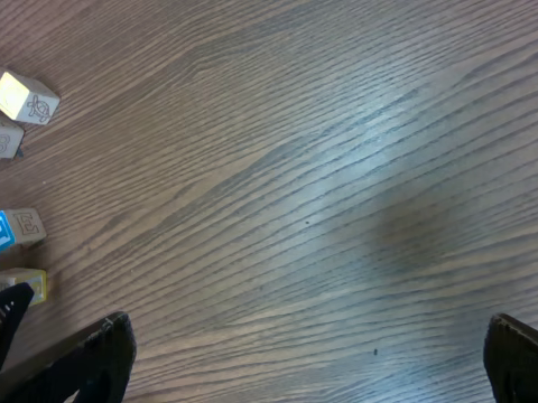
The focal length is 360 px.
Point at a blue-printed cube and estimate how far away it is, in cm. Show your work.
Position in the image: (12, 227)
Edges: (7, 211), (16, 244)
Size in pixels = sqrt((16 - 7)^2 + (244 - 211)^2) = 34 px
Real size: about 3.0 cm
Depth = focal length * real size / size in pixels = 360 * 3.0 / 34 = 31.8 cm
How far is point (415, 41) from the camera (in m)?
0.258
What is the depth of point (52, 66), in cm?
32.5
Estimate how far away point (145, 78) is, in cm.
30.5
